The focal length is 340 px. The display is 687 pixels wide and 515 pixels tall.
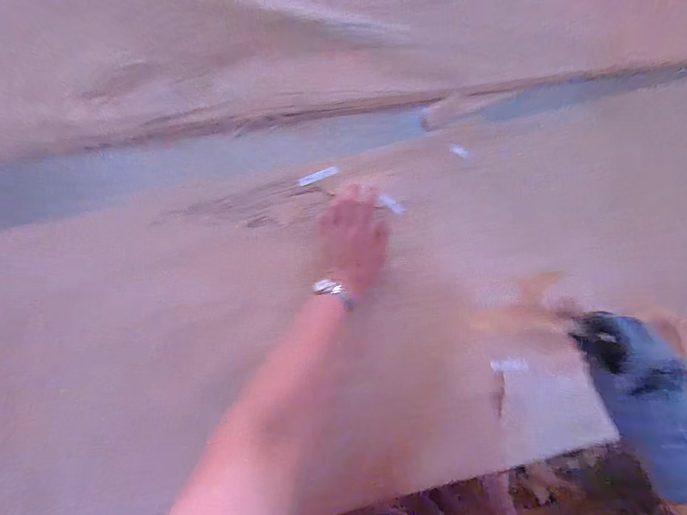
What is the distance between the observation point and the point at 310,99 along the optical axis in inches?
22.43

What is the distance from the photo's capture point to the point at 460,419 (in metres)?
0.509

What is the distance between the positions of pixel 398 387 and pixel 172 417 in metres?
0.383

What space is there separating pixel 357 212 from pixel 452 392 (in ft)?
1.024

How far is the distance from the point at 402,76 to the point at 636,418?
1.859 feet

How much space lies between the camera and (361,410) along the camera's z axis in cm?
50.6

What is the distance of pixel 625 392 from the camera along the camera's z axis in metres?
0.350

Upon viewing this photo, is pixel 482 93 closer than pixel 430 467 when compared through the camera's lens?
No

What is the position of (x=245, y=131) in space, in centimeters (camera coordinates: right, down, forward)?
(-16.0, -20.6, 54.9)

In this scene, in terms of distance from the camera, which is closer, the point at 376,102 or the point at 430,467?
the point at 430,467

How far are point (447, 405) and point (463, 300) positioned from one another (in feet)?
0.532

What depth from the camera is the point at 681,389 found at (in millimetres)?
327

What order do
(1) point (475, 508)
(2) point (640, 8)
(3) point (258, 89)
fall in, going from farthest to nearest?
(2) point (640, 8)
(3) point (258, 89)
(1) point (475, 508)

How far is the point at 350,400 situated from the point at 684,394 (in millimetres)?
373

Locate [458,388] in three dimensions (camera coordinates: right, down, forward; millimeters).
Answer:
(176, 201, 518)

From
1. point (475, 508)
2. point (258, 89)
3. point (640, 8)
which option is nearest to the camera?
point (475, 508)

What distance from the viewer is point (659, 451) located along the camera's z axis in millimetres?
330

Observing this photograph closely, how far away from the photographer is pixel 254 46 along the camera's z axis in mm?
563

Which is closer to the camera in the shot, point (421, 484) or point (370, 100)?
point (421, 484)

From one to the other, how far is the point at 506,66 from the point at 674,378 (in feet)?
1.652

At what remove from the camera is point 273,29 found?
57.0cm

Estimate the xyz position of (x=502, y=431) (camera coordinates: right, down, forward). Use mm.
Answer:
(234, 256, 497)

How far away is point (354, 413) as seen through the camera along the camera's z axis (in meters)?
0.500
